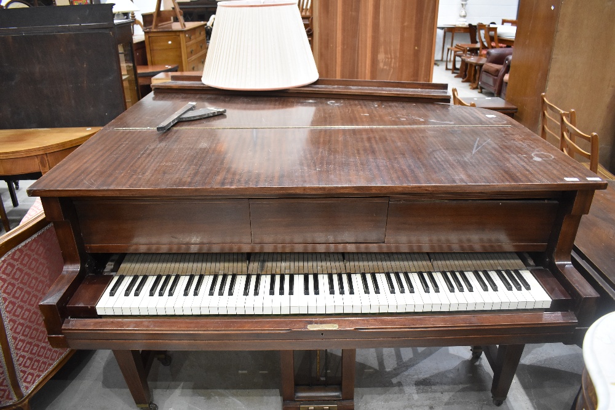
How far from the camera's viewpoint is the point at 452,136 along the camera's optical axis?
73.2 inches

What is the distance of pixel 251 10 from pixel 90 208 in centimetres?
105

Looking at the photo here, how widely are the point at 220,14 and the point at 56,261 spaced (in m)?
1.37

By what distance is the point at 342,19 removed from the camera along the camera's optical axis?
294 centimetres

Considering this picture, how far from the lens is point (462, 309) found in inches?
61.5

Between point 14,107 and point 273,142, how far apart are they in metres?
2.47

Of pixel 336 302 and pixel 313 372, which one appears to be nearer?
pixel 336 302

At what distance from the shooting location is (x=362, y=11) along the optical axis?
9.48 ft

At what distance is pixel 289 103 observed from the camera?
2342 mm

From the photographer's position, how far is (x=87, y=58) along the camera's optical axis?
10.2 feet

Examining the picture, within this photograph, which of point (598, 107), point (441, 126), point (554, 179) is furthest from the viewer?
point (598, 107)

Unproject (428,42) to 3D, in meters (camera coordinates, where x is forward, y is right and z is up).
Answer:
(2.89, 0.78, 1.04)

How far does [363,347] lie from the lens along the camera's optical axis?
157cm

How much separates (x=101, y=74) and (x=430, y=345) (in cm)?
282

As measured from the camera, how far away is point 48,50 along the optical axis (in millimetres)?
3049

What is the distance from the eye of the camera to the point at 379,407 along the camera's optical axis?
2102 mm

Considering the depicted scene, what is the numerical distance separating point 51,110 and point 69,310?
225 cm

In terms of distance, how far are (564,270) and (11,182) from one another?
163 inches

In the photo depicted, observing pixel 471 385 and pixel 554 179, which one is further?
pixel 471 385

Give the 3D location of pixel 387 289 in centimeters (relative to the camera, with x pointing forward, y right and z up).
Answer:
(159, 29, -30)

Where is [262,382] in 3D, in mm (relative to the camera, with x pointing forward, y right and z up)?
(2238, -222, -887)

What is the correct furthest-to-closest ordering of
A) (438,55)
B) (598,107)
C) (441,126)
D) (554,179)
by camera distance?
(438,55) > (598,107) > (441,126) > (554,179)

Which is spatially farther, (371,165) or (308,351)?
(308,351)
